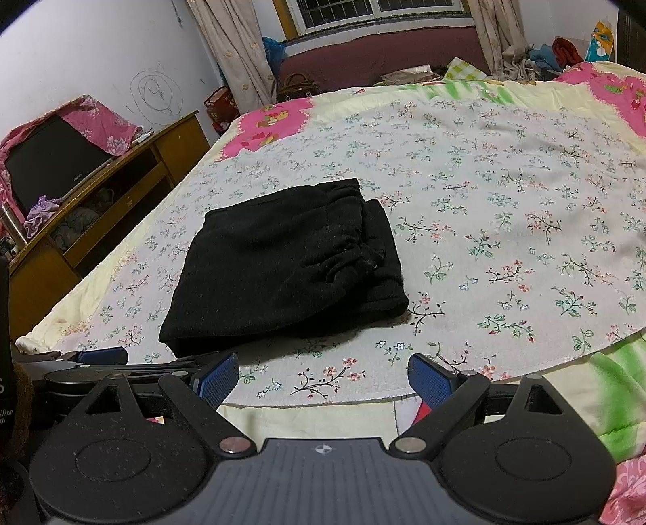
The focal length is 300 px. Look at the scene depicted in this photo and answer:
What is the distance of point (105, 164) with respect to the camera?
1118mm

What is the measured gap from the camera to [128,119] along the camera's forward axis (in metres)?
1.353

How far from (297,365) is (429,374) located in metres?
0.167

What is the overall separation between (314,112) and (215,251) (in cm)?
73.4

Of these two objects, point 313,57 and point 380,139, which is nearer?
point 380,139

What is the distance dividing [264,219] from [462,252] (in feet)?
0.761

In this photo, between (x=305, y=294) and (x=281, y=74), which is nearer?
(x=305, y=294)

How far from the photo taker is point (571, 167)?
35.9 centimetres

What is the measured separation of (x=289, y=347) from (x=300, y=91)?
207.4 cm

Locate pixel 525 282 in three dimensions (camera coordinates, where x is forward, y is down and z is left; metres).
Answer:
(0.256, -0.001, -0.203)

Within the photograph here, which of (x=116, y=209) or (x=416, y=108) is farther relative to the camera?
(x=116, y=209)

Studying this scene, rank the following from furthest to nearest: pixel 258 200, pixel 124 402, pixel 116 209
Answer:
pixel 116 209, pixel 258 200, pixel 124 402

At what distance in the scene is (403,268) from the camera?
31.2cm

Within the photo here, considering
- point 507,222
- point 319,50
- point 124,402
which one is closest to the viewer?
point 124,402

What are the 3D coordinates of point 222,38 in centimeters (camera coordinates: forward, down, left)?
(160.9, -186.2, 78.3)

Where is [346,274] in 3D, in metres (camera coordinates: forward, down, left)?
(0.257, -0.008, -0.018)

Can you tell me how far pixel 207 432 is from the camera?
2.31 inches

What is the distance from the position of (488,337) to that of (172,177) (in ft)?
4.607

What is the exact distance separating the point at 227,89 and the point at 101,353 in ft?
8.047

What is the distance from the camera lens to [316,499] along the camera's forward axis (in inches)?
1.65

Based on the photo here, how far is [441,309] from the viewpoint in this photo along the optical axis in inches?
10.31

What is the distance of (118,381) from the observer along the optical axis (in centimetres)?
7.3

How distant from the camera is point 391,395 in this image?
0.207 metres
